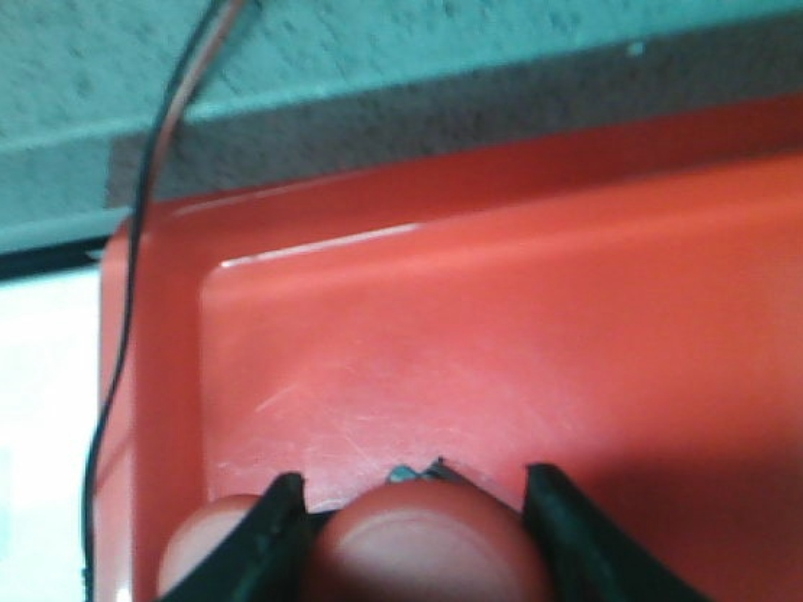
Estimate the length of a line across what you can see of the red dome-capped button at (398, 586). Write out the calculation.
Actual size ≈ 3.1 cm
Endpoints: (303, 586), (550, 586)
Size in pixels = 550 − 303 = 247 px
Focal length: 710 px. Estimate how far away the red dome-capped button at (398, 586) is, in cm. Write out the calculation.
Depth = focal length × actual size / size in pixels = 710 × 3.1 / 247 = 8.9 cm
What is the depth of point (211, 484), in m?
0.251
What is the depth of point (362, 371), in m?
0.254
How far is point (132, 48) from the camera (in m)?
0.194
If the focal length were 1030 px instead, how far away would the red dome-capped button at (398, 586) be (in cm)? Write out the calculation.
Depth = focal length × actual size / size in pixels = 1030 × 3.1 / 247 = 12.9 cm
